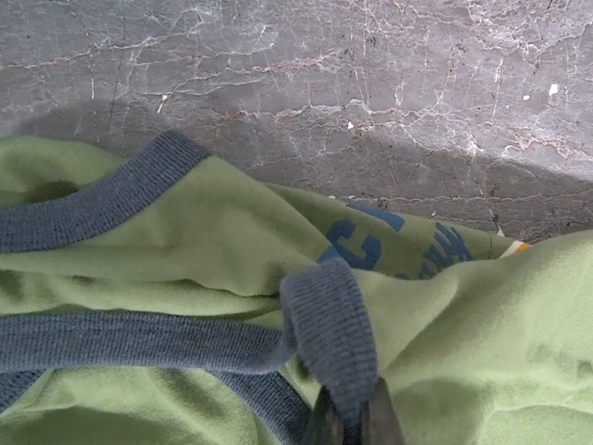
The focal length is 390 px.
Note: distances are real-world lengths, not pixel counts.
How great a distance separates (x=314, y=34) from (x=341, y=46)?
15mm

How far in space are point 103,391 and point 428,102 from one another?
0.187 m

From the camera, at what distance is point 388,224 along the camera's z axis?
6.98 inches

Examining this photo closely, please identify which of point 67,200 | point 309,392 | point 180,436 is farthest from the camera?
point 180,436

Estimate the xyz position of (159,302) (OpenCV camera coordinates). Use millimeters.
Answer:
(-46, 25, 147)

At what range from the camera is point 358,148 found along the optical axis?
18.7 centimetres

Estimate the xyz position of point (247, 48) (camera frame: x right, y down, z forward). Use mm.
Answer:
(-22, -79, 187)

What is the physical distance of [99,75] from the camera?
0.618 ft

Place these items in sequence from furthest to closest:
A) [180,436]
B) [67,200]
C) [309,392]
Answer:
[180,436], [67,200], [309,392]

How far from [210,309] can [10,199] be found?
8.9 centimetres

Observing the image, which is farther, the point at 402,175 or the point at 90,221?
the point at 402,175

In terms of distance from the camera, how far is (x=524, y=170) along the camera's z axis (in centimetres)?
18.6

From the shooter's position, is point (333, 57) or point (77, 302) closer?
point (77, 302)

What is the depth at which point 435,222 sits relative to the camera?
180 millimetres

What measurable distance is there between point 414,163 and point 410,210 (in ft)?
0.074

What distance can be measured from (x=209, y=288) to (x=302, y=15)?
12.8cm

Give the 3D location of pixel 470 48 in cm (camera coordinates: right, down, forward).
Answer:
(9.1, -8.5, 18.5)

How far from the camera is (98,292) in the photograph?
5.82 inches

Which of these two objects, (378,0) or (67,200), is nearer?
(67,200)

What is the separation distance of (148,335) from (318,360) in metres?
0.081

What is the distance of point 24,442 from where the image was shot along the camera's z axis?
17.3cm

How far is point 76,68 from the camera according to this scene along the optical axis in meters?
0.188

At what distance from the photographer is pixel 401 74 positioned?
0.186 metres
